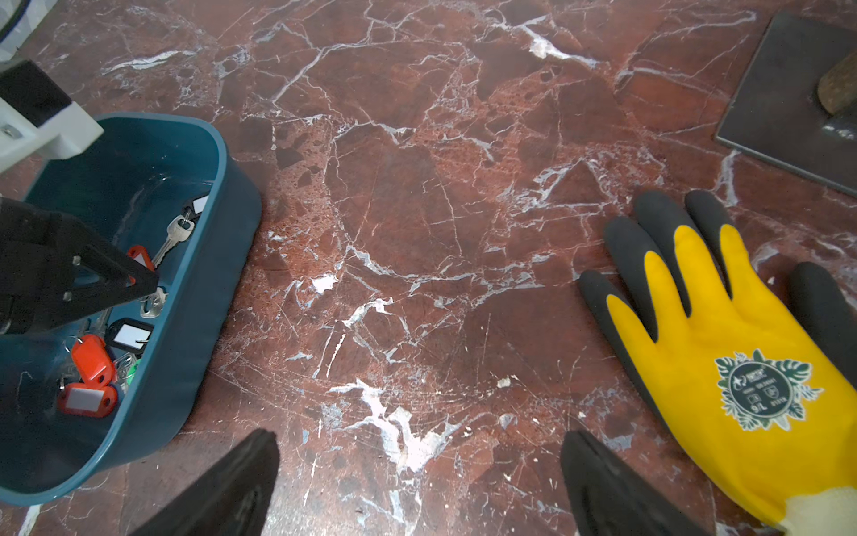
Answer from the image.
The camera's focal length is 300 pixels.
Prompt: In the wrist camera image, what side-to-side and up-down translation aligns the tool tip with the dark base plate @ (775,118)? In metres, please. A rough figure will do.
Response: Translate 0.28 m to the right and 0.08 m up.

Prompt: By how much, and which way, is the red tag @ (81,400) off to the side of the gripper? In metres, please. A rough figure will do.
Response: About 0.27 m to the left.

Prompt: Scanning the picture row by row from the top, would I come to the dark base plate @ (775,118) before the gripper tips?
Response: Yes.

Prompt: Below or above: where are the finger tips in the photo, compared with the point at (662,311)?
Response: In the photo, the finger tips are below the point at (662,311).

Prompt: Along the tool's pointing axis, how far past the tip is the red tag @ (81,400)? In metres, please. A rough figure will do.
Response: About 0.11 m along the axis.

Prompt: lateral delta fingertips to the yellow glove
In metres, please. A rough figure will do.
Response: My estimate is 0.19 m to the right.

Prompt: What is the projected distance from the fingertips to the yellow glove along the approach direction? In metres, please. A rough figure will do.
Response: Approximately 0.06 m.

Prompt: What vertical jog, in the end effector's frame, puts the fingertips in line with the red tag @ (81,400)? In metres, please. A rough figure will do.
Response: The gripper's vertical error to the red tag @ (81,400), expressed in its own frame, is 0.11 m down.

